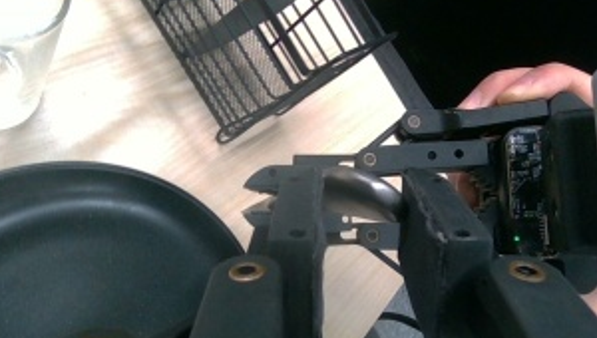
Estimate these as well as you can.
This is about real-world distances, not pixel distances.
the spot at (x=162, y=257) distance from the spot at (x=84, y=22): 0.18 m.
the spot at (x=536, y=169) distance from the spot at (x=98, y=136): 0.26 m.
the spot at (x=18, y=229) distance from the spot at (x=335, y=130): 0.27 m.
